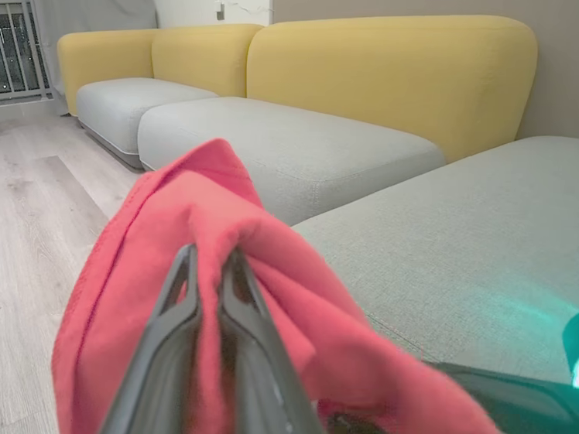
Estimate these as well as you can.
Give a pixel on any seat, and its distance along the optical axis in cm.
(501,237), 62.5cm
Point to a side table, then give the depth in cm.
no side table in view
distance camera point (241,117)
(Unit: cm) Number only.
136.0
